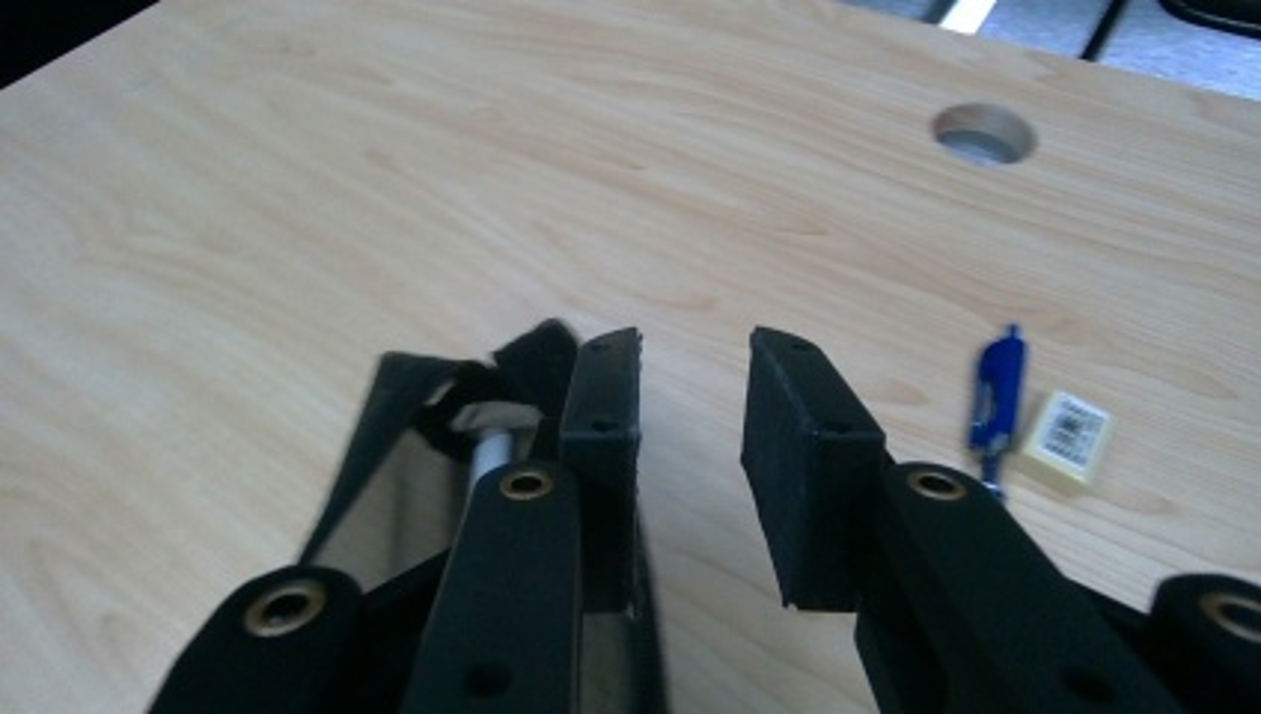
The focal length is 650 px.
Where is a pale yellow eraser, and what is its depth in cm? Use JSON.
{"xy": [1072, 441], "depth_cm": 21.9}
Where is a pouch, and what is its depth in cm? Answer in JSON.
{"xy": [432, 447], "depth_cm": 23.4}
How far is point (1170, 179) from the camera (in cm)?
30.0
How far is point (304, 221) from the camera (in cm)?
32.7
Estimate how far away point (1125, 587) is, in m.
0.20
